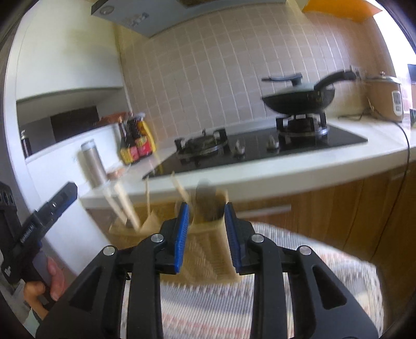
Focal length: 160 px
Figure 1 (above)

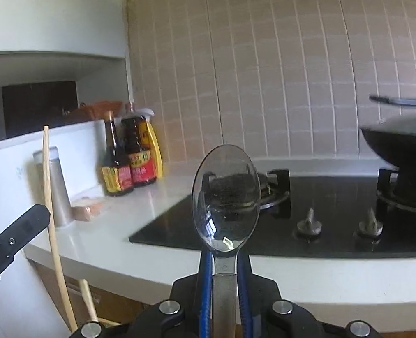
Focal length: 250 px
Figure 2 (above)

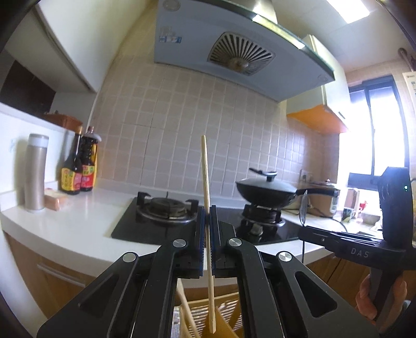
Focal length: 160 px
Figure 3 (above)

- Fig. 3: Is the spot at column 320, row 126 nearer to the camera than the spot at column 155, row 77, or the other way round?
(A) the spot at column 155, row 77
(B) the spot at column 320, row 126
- A
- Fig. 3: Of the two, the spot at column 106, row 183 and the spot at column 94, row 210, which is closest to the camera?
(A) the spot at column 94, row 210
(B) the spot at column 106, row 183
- A
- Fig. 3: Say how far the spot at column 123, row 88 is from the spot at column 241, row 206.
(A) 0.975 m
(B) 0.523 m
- A
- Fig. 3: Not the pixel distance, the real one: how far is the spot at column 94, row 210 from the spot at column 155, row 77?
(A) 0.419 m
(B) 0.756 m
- B
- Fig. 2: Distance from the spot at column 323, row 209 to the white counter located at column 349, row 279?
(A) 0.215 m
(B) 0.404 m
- A
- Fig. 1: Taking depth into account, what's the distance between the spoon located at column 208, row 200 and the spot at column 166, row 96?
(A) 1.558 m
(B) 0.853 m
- B
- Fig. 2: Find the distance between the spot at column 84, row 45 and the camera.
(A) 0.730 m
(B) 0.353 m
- A
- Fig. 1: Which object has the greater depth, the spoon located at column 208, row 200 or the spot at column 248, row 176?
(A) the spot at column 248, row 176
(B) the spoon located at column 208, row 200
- A
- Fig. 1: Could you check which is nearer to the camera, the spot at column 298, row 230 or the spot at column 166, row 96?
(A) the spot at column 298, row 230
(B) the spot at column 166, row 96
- A
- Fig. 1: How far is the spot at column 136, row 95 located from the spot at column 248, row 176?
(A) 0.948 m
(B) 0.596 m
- A
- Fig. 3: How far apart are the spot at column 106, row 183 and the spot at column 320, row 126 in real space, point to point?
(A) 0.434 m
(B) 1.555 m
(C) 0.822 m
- B
